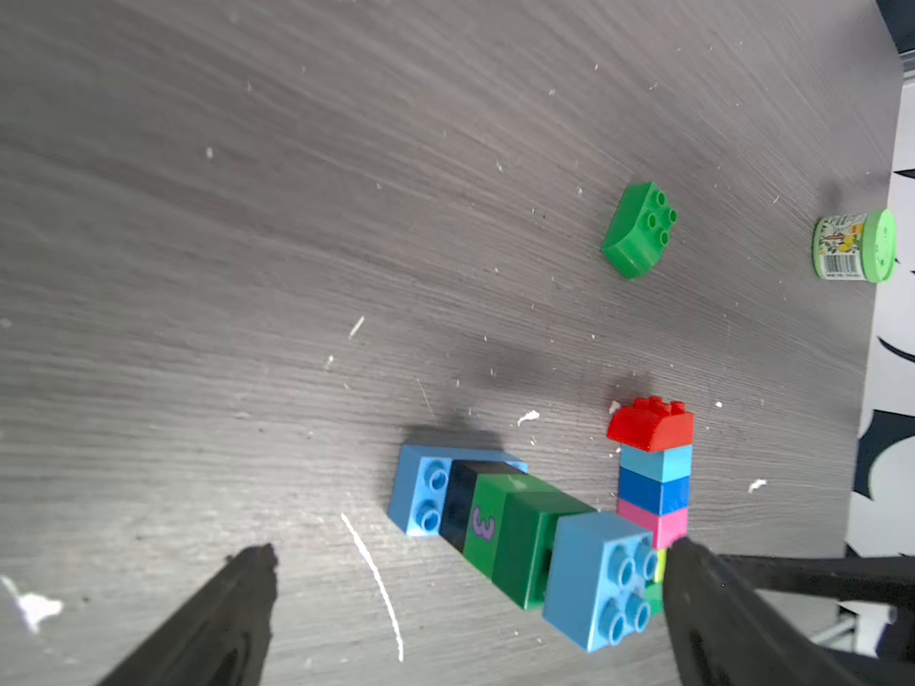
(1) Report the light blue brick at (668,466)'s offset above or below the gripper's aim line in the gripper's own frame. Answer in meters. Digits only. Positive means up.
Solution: -0.120
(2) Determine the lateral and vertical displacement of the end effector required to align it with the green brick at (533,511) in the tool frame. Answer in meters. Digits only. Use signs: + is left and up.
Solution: -0.025, -0.048
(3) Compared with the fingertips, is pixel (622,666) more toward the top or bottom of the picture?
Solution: bottom
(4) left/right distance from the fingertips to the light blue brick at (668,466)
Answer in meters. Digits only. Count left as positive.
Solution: -0.125
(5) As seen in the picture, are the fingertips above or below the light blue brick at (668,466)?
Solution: below
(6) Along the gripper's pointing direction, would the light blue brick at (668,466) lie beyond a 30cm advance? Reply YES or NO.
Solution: NO
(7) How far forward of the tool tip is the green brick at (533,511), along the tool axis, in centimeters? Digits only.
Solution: 5.6
